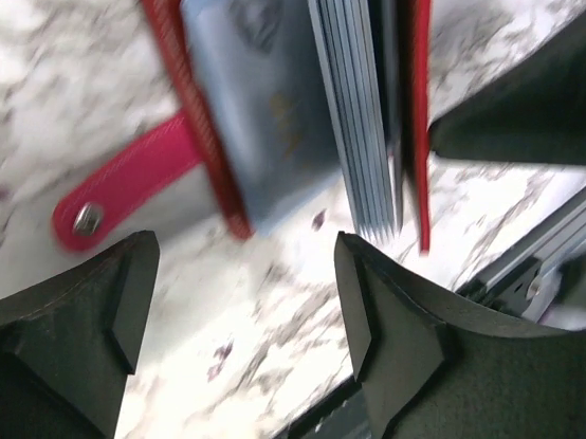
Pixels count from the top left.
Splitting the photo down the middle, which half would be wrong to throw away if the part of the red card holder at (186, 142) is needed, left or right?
Left
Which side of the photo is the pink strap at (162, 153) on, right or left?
Left
